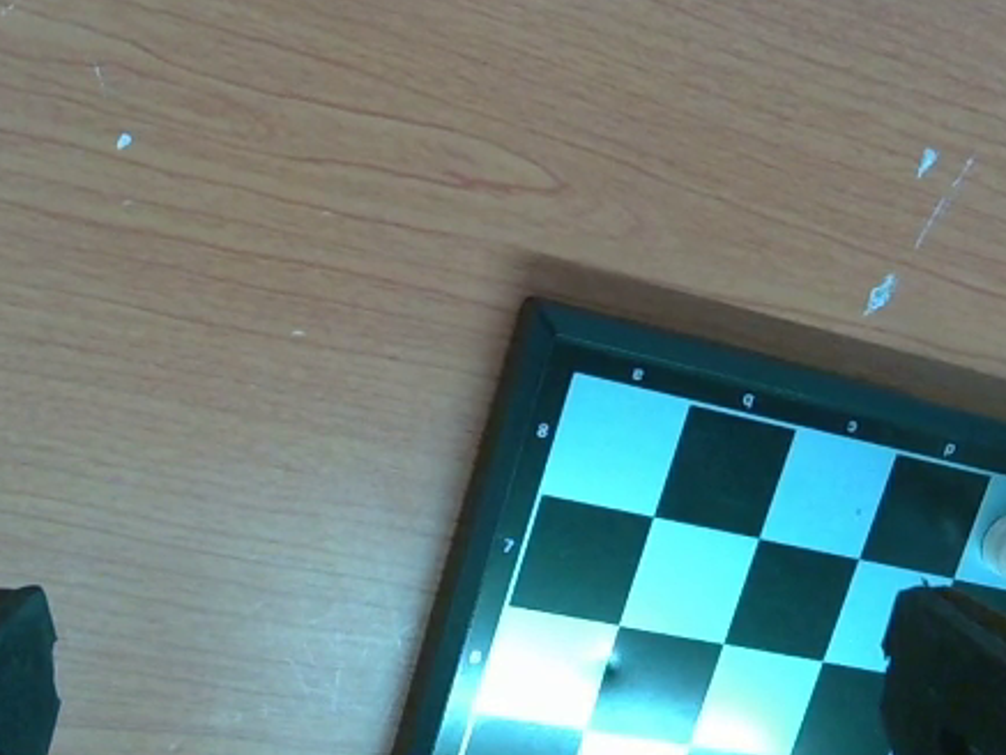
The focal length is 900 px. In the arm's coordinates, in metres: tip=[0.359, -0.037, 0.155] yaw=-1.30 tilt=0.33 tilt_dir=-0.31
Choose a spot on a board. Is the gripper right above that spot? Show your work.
Board: at (698, 523)
Where the gripper would land: (369, 365)
Gap right in the image ≈ 0.085 m
Gap up in the image ≈ -0.042 m
Image right, in the arm's axes = (cos(yaw), sin(yaw)) = (cos(-1.30), sin(-1.30)) = (0.267, -0.964)
Image up, in the arm's axes = (-sin(yaw), cos(yaw)) = (0.964, 0.267)
Move = gap right × image right + gap up × image up = 0.085 × (0.267, -0.964) + (-0.042) × (0.964, 0.267) = (-0.018, -0.093) m
Goal = tip + move = (0.359, -0.037) + (-0.018, -0.093) = (0.341, -0.130) m
Length of the move = √((-0.018)² + (-0.093)²) = 0.095 m
Lined up (within 0.02 m)? 0.095 ≥ 0.02, so no
